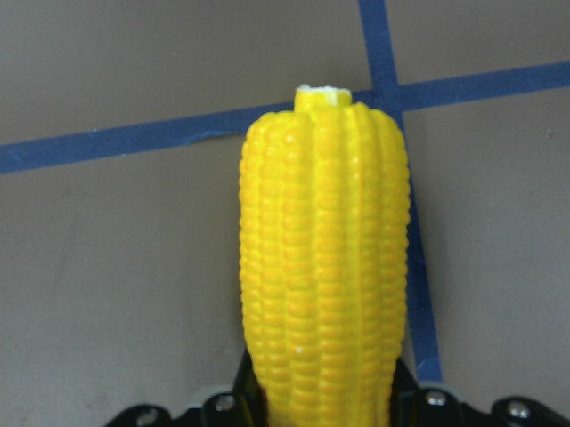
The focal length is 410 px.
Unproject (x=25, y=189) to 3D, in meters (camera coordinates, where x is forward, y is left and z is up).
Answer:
(0.144, 0.091, 0.009)

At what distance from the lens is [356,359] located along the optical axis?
0.354ft

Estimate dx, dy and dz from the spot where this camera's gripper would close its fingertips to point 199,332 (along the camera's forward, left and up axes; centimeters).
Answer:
(-0.8, 4.4, 1.4)

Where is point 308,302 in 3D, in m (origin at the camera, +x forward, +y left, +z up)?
(0.106, -0.006, -0.022)

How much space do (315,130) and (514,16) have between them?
10.8 cm

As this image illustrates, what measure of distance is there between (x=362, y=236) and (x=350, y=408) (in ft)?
0.152

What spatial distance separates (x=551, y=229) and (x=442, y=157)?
54 mm

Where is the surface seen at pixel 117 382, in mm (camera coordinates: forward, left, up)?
(151, 62, -61)

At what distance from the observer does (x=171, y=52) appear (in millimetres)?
146

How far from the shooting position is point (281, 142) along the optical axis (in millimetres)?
107

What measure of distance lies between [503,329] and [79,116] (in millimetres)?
179

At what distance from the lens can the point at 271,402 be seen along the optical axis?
11.4cm

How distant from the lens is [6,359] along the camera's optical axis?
0.482 feet

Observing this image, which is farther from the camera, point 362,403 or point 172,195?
point 172,195

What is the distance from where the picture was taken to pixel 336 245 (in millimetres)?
104

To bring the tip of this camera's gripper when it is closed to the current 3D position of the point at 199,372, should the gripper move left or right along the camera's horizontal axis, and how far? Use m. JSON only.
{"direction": "left", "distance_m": 0.044}

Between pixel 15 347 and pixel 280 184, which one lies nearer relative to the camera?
pixel 280 184

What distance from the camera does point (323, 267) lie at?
0.343ft

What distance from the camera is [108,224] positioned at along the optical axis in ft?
0.484

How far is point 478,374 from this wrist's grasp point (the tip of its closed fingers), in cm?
6.5

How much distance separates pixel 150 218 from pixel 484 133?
0.129 meters

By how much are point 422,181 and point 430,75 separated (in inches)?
1.57

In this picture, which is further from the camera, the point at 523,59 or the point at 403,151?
the point at 523,59

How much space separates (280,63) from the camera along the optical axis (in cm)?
15.0
